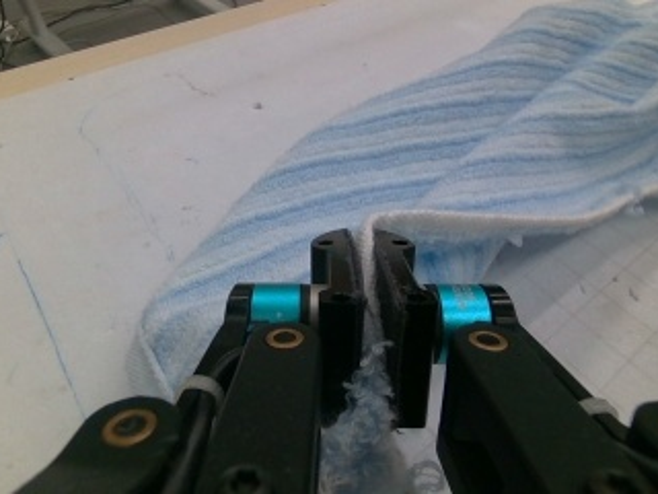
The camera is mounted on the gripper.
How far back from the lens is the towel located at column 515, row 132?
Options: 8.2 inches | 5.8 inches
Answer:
8.2 inches
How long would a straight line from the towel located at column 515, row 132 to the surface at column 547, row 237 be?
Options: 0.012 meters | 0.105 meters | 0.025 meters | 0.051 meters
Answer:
0.051 meters
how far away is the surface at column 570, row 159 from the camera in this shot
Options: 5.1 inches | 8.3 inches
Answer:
8.3 inches
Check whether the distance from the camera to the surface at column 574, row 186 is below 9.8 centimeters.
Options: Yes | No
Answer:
No
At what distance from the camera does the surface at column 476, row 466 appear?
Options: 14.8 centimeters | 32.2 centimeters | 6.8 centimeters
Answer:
6.8 centimeters
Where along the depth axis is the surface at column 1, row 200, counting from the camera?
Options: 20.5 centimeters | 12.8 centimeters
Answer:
20.5 centimeters
